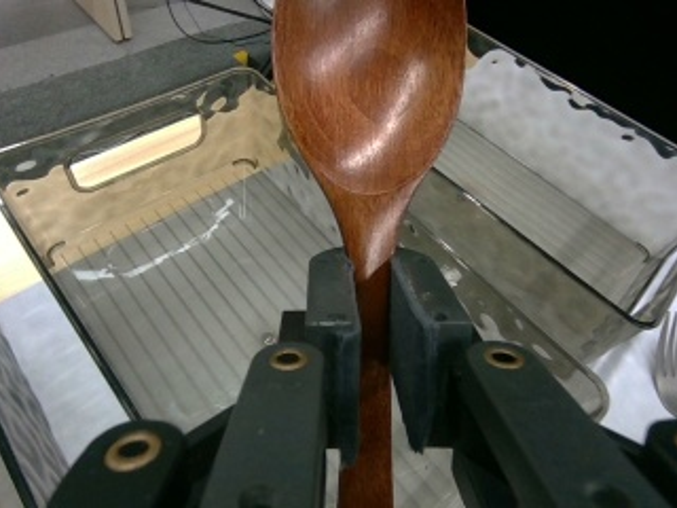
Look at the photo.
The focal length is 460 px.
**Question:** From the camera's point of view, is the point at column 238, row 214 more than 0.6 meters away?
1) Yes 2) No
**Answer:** 2

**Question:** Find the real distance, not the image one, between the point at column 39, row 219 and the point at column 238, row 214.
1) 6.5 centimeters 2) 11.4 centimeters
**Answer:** 2

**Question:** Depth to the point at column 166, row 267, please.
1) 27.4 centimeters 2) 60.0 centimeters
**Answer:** 1

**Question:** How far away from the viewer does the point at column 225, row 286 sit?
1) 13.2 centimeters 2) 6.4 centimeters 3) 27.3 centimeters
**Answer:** 3

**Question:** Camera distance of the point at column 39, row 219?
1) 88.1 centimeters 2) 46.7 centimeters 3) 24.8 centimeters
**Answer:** 3

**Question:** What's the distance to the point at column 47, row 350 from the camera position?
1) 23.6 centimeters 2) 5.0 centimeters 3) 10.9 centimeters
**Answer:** 1

